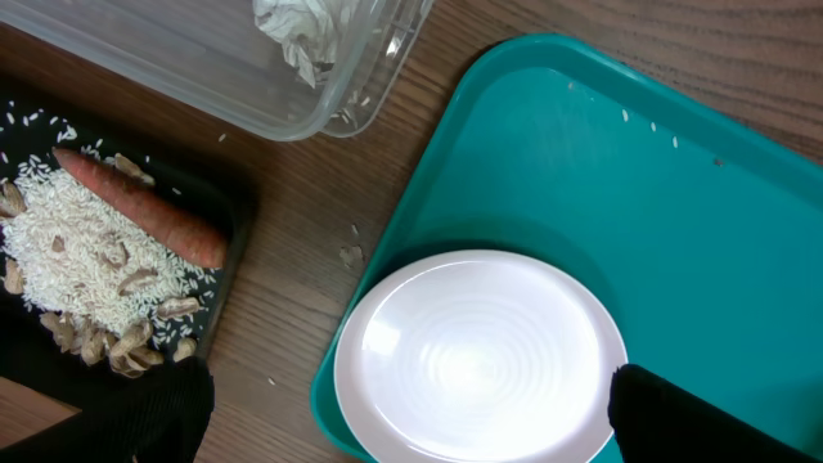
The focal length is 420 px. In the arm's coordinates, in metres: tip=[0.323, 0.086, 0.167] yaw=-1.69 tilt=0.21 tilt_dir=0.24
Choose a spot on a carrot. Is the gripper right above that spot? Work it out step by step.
Carrot: at (175, 226)
Going straight down, the gripper lands at: (433, 215)
Error right in the image ≈ -0.154 m
Error up in the image ≈ -0.005 m
Image right, in the arm's axes = (cos(yaw), sin(yaw)) = (cos(-1.69), sin(-1.69)) = (-0.119, -0.993)
Image up, in the arm's axes = (-sin(yaw), cos(yaw)) = (0.993, -0.119)
Move = error right · image right + error up · image up = -0.154 · (-0.119, -0.993) + (-0.005) · (0.993, -0.119) = (0.013, 0.154) m
Target = tip + move = (0.323, 0.086) + (0.013, 0.154) = (0.336, 0.240) m
Length of the move = √(0.013² + 0.154²) = 0.155 m
Lined up (within 0.02 m)? 0.155 ≥ 0.02, so no
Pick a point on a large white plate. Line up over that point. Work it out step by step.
Large white plate: at (481, 351)
Going straight down, the gripper lands at: (433, 215)
Error right in the image ≈ 0.035 m
Error up in the image ≈ -0.093 m
Image right, in the arm's axes = (cos(yaw), sin(yaw)) = (cos(-1.69), sin(-1.69)) = (-0.119, -0.993)
Image up, in the arm's axes = (-sin(yaw), cos(yaw)) = (0.993, -0.119)
Move = error right · image right + error up · image up = 0.035 · (-0.119, -0.993) + (-0.093) · (0.993, -0.119) = (-0.097, -0.024) m
Target = tip + move = (0.323, 0.086) + (-0.097, -0.024) = (0.226, 0.062) m
Length of the move = √((-0.097)² + (-0.024)²) = 0.100 m
Already lined up (within 0.02 m)? 0.100 ≥ 0.02, so no
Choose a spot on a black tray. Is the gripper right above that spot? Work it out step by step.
Black tray: at (46, 371)
Going straight down, the gripper lands at: (433, 215)
Error right in the image ≈ -0.282 m
Error up in the image ≈ -0.123 m
Image right, in the arm's axes = (cos(yaw), sin(yaw)) = (cos(-1.69), sin(-1.69)) = (-0.119, -0.993)
Image up, in the arm's axes = (-sin(yaw), cos(yaw)) = (0.993, -0.119)
Move = error right · image right + error up · image up = -0.282 · (-0.119, -0.993) + (-0.123) · (0.993, -0.119) = (-0.089, 0.295) m
Target = tip + move = (0.323, 0.086) + (-0.089, 0.295) = (0.234, 0.381) m
Length of the move = √((-0.089)² + 0.295²) = 0.308 m
Lined up (within 0.02 m)? 0.308 ≥ 0.02, so no
